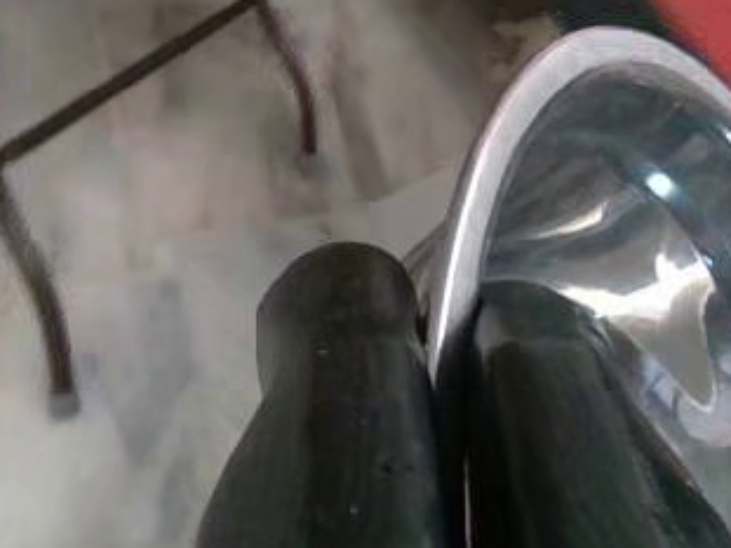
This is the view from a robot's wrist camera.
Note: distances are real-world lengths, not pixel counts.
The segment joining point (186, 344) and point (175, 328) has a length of 0.021 m.
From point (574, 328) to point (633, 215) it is 0.096 m.
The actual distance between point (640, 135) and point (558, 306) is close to 0.084 m.
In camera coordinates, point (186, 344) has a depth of 0.992 m.
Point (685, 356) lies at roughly 0.184 m from the camera.
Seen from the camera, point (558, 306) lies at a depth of 0.090 m.
